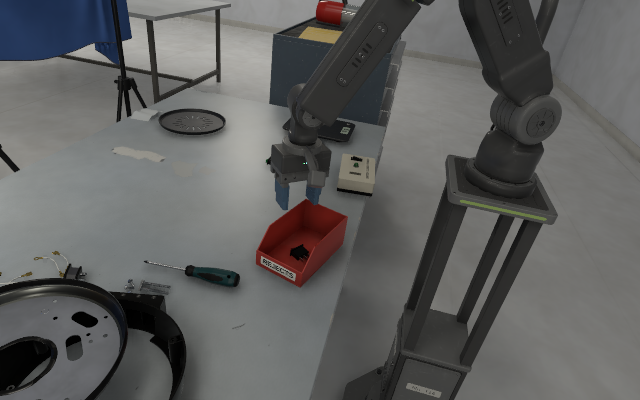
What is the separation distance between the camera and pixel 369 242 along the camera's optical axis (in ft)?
6.88

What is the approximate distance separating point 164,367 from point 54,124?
2945 mm

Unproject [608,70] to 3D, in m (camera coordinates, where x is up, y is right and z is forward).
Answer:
(1.479, 3.294, 4.560)

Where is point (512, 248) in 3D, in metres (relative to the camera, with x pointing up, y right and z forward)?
(-0.095, 0.378, 0.784)

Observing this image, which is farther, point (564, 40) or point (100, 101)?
point (564, 40)

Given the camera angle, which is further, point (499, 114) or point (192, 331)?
point (499, 114)

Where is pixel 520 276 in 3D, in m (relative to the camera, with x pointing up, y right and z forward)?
(-0.384, 1.008, 2.007)

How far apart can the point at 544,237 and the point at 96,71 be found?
4165 millimetres

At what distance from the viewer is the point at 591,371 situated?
1.56 m

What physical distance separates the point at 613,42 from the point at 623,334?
13.931ft

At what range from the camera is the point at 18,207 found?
2.620 feet

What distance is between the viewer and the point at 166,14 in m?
2.88

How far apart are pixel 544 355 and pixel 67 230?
170.8 centimetres

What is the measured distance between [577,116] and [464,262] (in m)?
3.71

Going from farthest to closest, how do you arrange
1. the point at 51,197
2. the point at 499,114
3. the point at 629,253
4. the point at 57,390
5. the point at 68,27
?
the point at 629,253 → the point at 68,27 → the point at 51,197 → the point at 499,114 → the point at 57,390

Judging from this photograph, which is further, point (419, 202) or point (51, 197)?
point (419, 202)

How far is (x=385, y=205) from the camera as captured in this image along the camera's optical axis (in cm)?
243.8

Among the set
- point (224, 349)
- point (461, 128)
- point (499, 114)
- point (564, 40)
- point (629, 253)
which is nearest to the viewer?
point (224, 349)

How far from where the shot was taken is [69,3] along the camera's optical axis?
1546mm

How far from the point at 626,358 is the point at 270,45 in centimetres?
563.8

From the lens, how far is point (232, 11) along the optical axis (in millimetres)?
6875

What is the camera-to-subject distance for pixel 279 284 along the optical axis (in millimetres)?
703

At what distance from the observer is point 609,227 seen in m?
2.54
